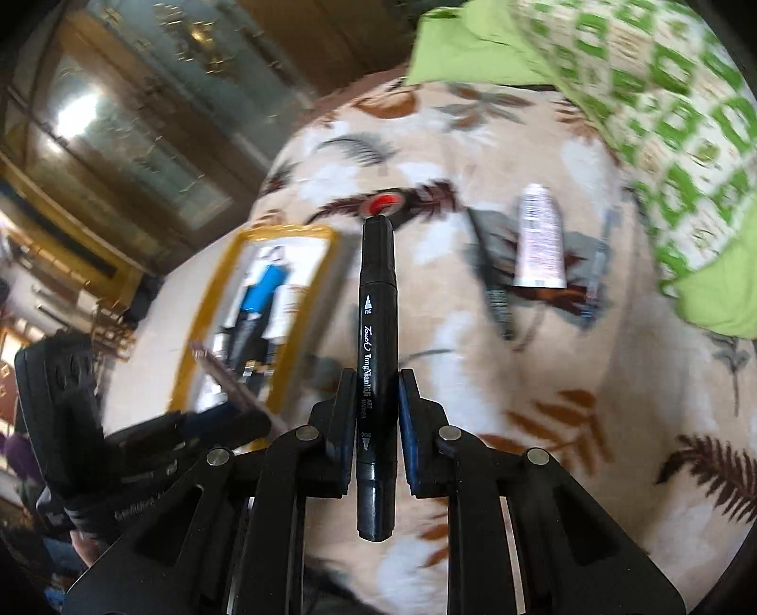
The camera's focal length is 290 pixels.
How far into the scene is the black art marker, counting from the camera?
11 centimetres.
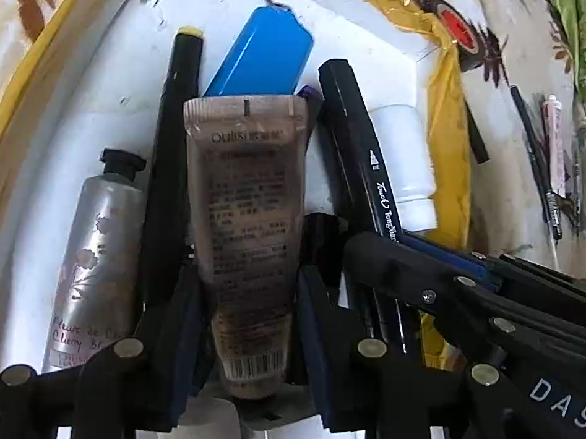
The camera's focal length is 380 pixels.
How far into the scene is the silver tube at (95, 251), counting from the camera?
12 centimetres.
